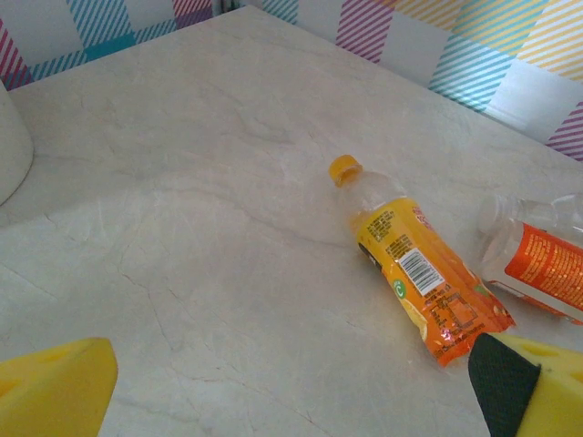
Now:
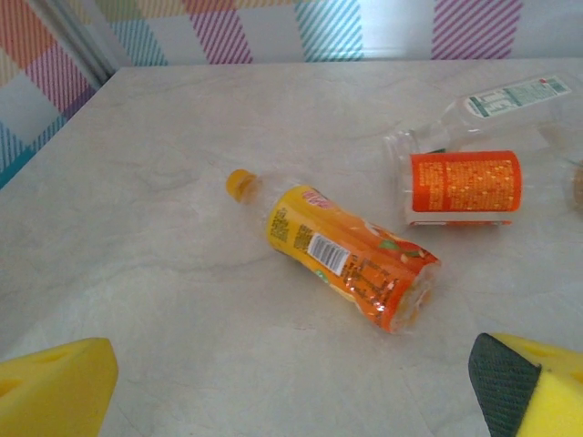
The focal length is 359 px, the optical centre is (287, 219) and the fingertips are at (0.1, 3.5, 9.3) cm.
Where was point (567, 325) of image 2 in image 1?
out of view
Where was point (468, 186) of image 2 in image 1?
[567, 275]
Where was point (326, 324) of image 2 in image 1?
[376, 331]
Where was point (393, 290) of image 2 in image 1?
[473, 333]
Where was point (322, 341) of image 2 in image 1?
[368, 344]
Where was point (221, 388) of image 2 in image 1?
[260, 341]
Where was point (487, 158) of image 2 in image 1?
out of view
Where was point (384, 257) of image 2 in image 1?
[477, 300]
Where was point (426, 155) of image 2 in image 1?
[537, 229]
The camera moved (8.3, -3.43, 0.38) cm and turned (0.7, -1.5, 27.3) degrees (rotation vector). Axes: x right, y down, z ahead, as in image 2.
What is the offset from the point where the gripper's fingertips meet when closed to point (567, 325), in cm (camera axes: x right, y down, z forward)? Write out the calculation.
Match in image 1: out of view, so can't triangulate
Depth ~ 24.1 cm
Right of the camera ~ 19.0 cm
Down from the camera ~ 7.2 cm
Offset = (right, down, depth) - fingertips = (19.0, 7.2, 24.1) - (0.1, 3.5, 9.3) = (18.9, 3.7, 14.8) cm
Is that point where the fingertips would close? no
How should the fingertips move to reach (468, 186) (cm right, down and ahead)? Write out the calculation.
Match in image 1: (567, 275)
Lens distortion: small
With the camera's turn undone = (567, 275) rotated by (-0.7, 1.5, -27.3) degrees = (577, 141)
Parallax in x = 577 - 468 = 109 px
Pixels from centre = 577 - 287 = 290 px
Depth = (focal length * move right - pixels from centre * move ahead) / parallax = (359 * 8.3 - 290 * 0.38) / 109 = (2979.7 - 110.2) / 109 = 2869.5 / 109 = 26.3 cm
Right of the camera ~ 13.4 cm
Down from the camera ~ -2.5 cm
Offset = (right, down, depth) - fingertips = (13.4, -2.5, 26.3) - (0.1, 3.5, 9.3) = (13.3, -6.0, 17.0) cm
Is that point where the fingertips would close? no
